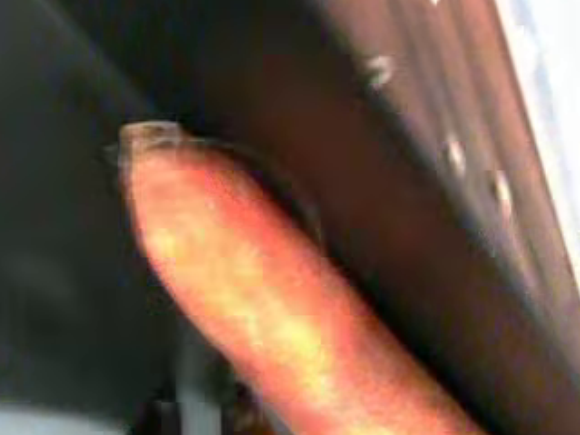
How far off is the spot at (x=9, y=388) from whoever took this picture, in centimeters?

8.7

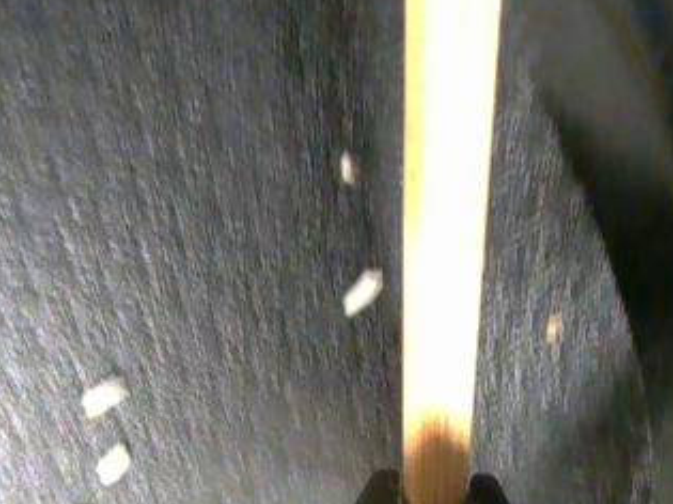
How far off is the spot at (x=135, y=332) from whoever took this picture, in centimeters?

9.4

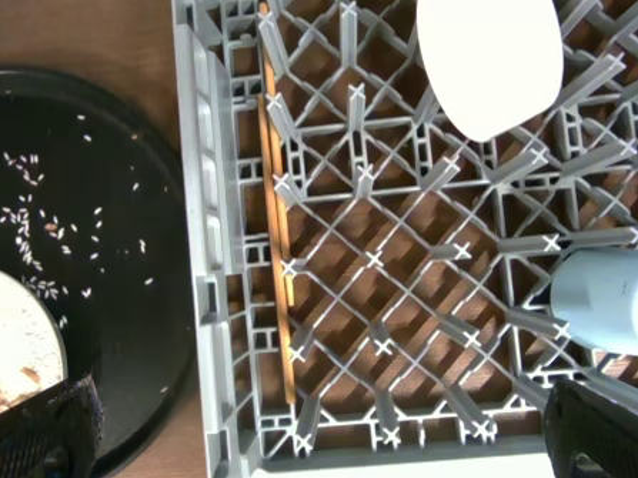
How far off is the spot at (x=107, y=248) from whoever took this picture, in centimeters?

38.7

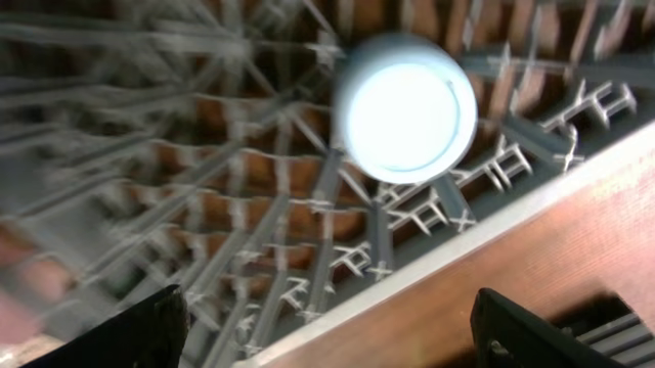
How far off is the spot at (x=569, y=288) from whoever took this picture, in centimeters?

27.3

